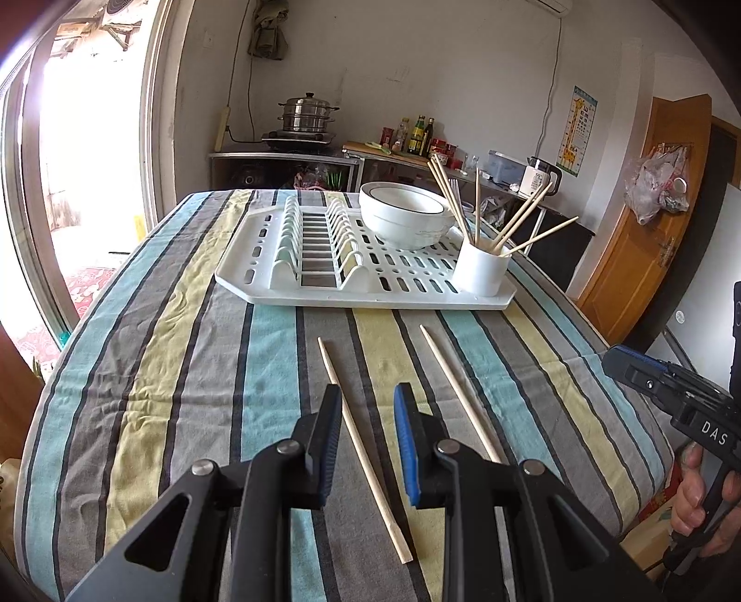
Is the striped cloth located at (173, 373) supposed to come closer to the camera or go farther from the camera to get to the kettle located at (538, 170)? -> farther
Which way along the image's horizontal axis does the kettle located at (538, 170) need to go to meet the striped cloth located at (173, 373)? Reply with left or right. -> left
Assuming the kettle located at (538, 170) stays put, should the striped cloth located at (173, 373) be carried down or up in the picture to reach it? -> up
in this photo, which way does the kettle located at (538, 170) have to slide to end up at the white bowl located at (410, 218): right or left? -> left
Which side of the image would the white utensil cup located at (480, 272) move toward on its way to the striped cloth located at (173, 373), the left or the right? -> left
